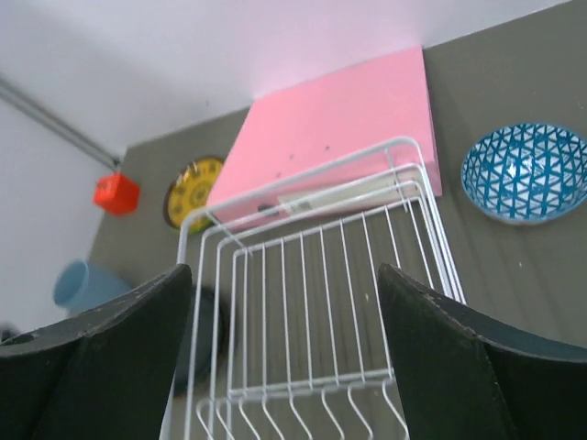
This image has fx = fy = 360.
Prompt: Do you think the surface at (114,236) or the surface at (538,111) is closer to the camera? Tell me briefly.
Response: The surface at (538,111) is the nearer one.

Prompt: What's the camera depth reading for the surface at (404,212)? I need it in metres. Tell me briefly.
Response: Its depth is about 0.460 m.

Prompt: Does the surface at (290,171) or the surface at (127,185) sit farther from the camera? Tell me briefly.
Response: I'd go with the surface at (127,185).

